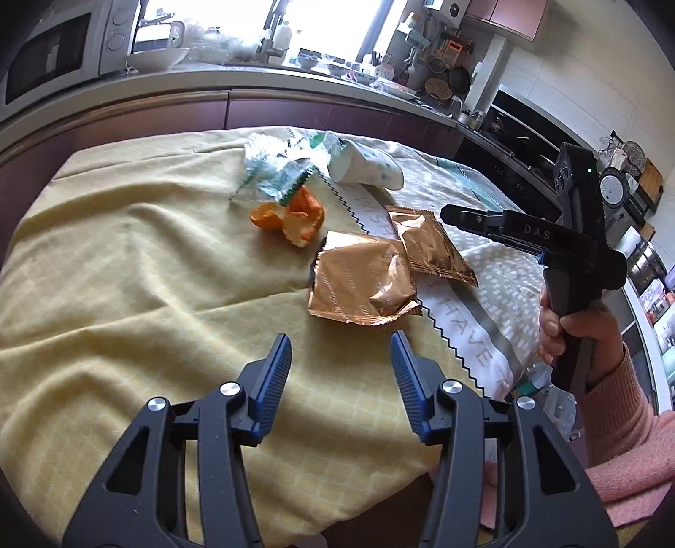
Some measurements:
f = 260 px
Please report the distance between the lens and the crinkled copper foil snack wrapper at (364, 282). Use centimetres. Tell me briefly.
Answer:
17.6 centimeters or so.
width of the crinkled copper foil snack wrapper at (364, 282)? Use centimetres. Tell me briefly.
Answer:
About 7.3 centimeters, judging by the image.
